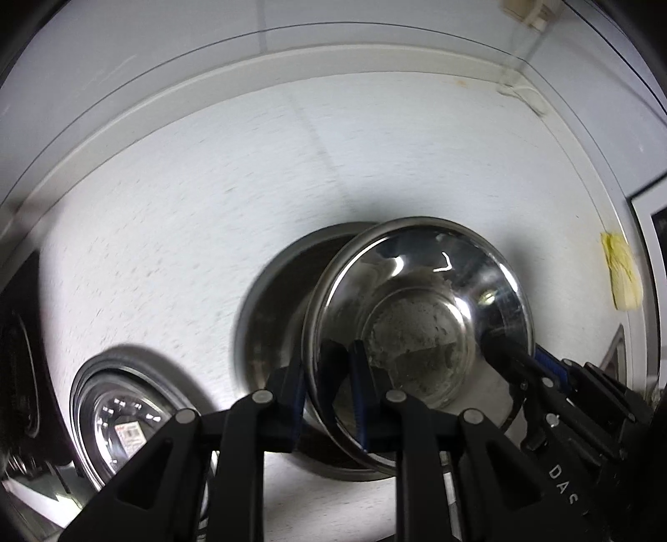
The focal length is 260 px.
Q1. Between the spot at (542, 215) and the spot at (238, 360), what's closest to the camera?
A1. The spot at (238, 360)

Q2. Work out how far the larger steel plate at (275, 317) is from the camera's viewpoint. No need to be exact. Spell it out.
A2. Six inches

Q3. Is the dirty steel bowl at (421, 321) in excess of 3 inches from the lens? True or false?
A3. True

